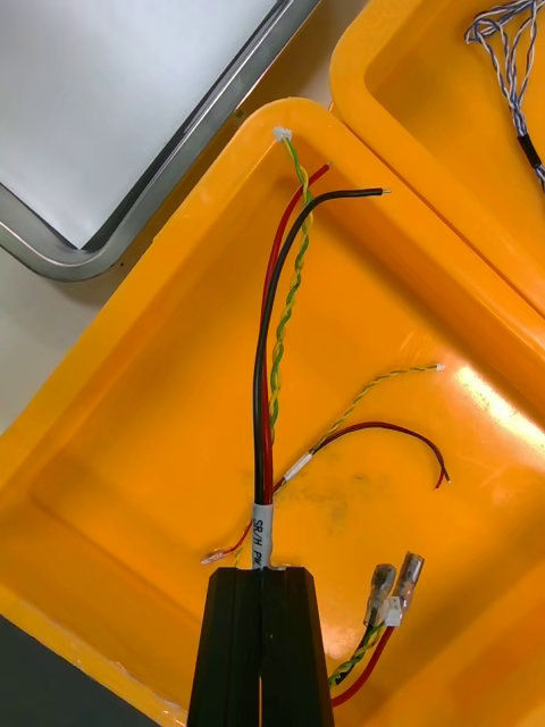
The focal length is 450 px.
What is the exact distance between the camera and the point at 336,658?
32.1cm

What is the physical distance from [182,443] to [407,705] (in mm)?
244

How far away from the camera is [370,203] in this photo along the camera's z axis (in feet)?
0.67

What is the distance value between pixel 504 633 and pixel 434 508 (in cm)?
9.3

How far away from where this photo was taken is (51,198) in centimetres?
26.3

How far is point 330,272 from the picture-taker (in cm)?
26.8

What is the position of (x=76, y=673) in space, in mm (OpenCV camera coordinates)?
(-138, 230, 328)

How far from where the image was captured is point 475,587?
308 millimetres

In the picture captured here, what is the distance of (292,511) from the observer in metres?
0.30

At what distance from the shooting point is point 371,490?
29.5 cm

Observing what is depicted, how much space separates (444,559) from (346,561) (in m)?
0.07

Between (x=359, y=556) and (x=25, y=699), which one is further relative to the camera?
(x=25, y=699)

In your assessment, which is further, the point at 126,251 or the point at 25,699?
the point at 25,699

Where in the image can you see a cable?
(263, 375)

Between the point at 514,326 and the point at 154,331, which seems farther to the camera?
the point at 154,331

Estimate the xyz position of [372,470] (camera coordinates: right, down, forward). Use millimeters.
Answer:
(72, 70, 292)

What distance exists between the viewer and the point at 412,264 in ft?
0.76

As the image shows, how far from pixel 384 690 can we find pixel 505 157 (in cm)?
36.8
